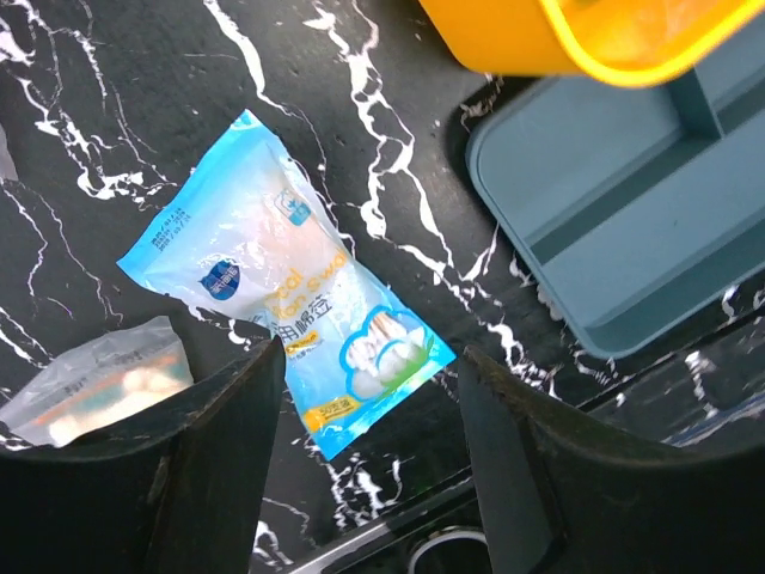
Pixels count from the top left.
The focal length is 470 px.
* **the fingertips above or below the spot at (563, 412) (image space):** Above.
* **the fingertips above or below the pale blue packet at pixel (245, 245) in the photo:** Below.
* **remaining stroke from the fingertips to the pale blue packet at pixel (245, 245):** 7 cm.
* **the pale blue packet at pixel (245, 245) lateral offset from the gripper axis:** 6 cm to the left.
